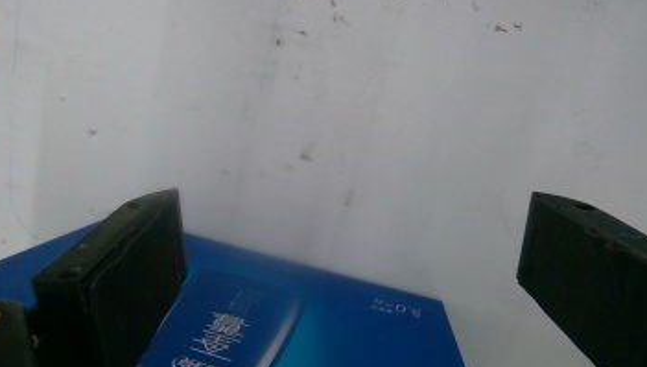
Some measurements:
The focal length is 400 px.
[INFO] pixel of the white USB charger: No white USB charger visible
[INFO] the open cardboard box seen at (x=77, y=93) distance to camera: Not in frame
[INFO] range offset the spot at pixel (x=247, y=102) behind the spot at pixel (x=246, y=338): 7.8 centimetres
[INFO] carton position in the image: (x=290, y=349)
